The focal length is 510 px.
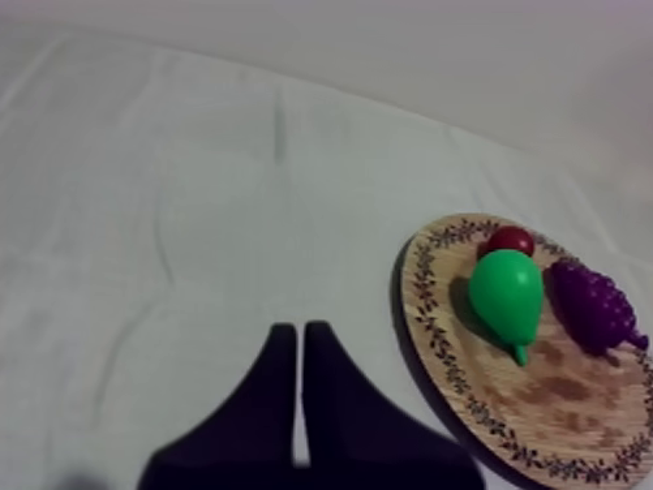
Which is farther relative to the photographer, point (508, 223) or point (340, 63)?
point (340, 63)

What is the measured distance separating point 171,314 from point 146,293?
0.081 ft

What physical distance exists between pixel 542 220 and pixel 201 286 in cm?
43.3

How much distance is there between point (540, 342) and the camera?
40.7cm

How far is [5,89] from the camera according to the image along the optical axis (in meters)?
0.446

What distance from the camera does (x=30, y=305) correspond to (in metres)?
0.298

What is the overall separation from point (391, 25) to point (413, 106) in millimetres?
124

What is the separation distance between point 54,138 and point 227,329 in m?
0.256

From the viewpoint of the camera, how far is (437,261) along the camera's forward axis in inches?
17.36

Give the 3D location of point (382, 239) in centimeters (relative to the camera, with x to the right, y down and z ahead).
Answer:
(5.0, -0.5, 45.4)

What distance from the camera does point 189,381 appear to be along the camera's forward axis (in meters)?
0.302

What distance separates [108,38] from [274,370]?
631mm

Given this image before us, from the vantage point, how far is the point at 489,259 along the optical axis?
1.266ft

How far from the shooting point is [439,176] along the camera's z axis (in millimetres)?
577

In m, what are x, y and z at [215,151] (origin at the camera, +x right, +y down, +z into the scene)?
(-0.107, -0.091, 0.476)

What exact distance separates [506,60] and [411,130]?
0.178 metres

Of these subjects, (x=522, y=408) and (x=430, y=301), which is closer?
(x=522, y=408)

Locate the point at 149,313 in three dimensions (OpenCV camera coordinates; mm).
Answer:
(-120, 47, 326)

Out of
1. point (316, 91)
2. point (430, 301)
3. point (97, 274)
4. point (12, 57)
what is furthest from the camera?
point (316, 91)

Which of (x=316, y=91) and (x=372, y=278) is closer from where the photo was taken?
(x=372, y=278)

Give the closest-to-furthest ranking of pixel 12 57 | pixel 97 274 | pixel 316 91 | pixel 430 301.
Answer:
pixel 97 274 < pixel 430 301 < pixel 12 57 < pixel 316 91

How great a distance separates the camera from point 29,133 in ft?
1.346

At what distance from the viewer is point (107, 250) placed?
0.351 metres
